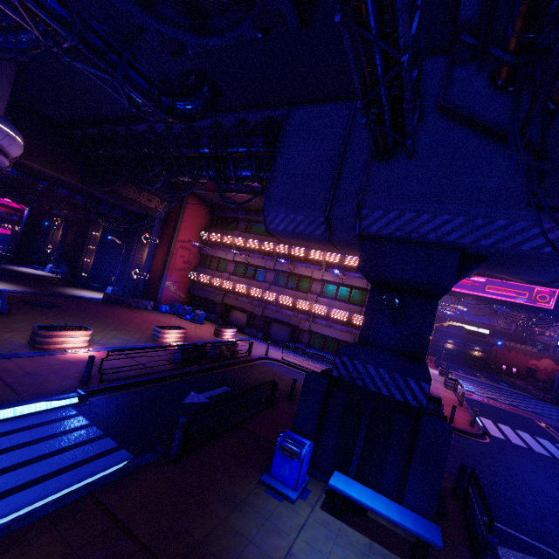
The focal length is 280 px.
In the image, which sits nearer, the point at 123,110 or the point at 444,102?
the point at 444,102

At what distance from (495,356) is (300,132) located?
65.2 meters

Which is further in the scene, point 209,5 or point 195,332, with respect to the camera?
point 195,332

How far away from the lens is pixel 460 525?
765 cm

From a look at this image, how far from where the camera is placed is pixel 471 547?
6.94 meters

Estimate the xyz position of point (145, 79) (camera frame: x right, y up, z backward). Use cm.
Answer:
(-467, 698, -973)

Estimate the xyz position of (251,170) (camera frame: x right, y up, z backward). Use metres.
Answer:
(-1.53, 5.85, -15.02)

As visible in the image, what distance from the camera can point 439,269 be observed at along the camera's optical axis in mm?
7969

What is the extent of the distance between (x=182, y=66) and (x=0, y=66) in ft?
28.1

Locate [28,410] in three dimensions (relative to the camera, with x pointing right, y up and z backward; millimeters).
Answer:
(-7188, -3737, -8000)

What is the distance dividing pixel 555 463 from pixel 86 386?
2268 centimetres

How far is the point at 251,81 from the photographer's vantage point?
11.0 m

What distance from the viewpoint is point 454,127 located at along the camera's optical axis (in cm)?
754

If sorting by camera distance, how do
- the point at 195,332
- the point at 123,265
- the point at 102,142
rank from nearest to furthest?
the point at 102,142 → the point at 195,332 → the point at 123,265

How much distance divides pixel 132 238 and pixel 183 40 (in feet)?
88.3

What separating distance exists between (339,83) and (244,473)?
12.8 metres

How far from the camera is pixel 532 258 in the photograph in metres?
7.19

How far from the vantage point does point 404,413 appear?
7727mm

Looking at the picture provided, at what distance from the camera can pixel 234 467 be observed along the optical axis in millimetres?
7648

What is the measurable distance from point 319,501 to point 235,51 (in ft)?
46.4

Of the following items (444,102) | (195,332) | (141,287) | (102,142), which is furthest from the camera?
(141,287)

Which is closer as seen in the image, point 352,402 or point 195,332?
point 352,402

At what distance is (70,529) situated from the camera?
16.1 feet
